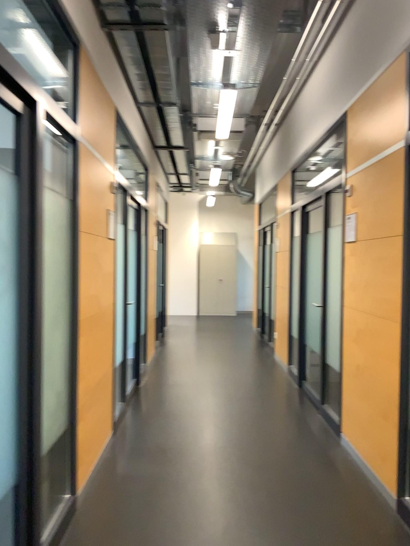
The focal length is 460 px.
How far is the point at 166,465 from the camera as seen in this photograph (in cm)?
315

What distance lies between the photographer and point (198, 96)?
4957 mm

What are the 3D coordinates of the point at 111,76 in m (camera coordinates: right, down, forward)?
(-0.67, -1.37, 3.22)

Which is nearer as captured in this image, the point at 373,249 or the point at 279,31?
the point at 373,249

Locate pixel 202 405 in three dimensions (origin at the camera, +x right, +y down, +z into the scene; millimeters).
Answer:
(-29, 1309, 4469)

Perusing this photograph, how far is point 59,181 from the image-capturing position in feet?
7.84

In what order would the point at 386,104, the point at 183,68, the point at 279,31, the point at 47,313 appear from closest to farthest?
the point at 47,313
the point at 386,104
the point at 279,31
the point at 183,68

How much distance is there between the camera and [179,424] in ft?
12.9

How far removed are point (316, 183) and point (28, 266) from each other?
3077mm

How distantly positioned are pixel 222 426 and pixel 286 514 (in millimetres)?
1380

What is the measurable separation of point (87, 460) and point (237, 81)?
365 cm

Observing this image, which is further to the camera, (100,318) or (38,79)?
(100,318)

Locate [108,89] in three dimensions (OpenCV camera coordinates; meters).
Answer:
(-0.68, -1.27, 3.20)

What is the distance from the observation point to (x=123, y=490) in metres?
2.79

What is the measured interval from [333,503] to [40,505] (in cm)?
164

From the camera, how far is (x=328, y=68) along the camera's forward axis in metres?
3.90

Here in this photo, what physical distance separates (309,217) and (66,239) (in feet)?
9.55

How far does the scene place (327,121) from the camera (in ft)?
12.9

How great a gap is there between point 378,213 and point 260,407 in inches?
92.4

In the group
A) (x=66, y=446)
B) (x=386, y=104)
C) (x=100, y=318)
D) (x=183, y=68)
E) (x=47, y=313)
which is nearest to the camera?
(x=47, y=313)

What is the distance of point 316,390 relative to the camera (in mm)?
4512

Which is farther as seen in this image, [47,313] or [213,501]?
[213,501]

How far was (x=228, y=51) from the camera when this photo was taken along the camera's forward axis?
3.92 m
